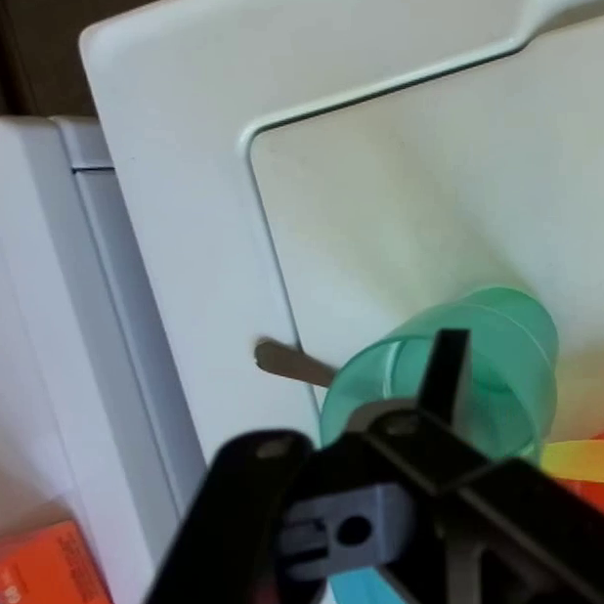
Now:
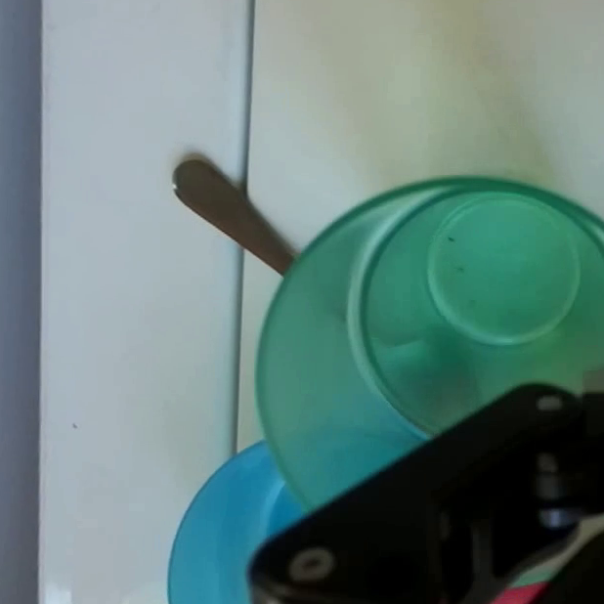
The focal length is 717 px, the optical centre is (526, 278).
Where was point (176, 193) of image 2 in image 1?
[257, 364]
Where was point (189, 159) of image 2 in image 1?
[262, 342]
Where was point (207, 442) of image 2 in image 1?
hidden
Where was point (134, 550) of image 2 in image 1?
hidden
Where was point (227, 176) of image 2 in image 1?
[287, 346]
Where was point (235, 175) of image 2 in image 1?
[292, 343]
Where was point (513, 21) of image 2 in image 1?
[432, 193]
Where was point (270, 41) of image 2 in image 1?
[286, 251]
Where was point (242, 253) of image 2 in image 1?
[312, 391]
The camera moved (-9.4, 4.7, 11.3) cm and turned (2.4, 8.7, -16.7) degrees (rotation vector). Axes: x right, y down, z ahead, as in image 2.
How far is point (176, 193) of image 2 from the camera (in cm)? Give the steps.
Match in image 1: (257, 364)
Lens distortion: small
Without the rotation = (257, 364) rotated by (-2.4, -8.7, 16.7) degrees = (105, 298)
Disparity in y = 298 - 193 = 105 px
Pixels from centre = 298 - 278 = 20 px
Depth = (focal length × move down - pixels from centre × move ahead) / disparity = (717 × 4.7 - 20 × 11.3) / 105 = (3369.9 - 226) / 105 = 3143.9 / 105 = 29.9 cm
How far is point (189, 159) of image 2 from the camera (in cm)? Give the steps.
Match in image 1: (262, 342)
Lens distortion: small
Without the rotation = (262, 342) rotated by (-2.4, -8.7, 16.7) degrees = (118, 277)
Disparity in y = 277 - 159 = 118 px
Pixels from centre = 277 - 278 = -1 px
Depth = (focal length × move down - pixels from centre × move ahead) / disparity = (717 × 4.7 - (-1) × 11.3) / 118 = (3369.9 - (-11.3)) / 118 = 3381.2 / 118 = 28.7 cm
